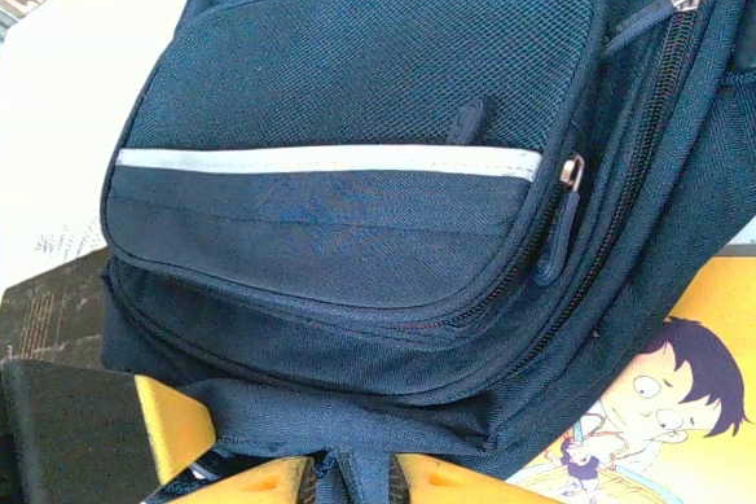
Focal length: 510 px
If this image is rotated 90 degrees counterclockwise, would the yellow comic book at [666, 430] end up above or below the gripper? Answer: above
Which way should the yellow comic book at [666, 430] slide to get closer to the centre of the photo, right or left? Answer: left
